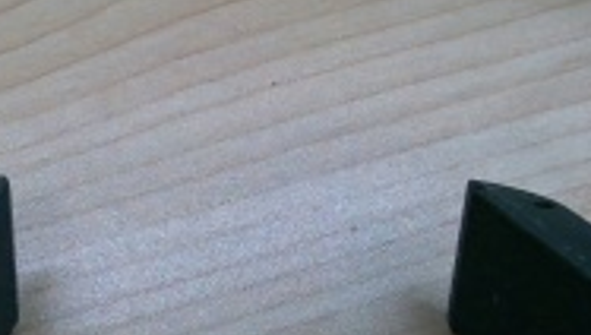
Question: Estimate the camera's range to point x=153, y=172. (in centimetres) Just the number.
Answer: 12.0

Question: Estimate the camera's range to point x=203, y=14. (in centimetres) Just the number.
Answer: 14.0

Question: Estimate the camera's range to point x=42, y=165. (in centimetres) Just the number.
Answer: 11.7

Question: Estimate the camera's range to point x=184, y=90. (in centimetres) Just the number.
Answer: 13.0

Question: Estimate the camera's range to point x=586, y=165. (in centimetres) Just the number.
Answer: 13.7

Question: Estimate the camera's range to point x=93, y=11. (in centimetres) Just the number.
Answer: 13.6

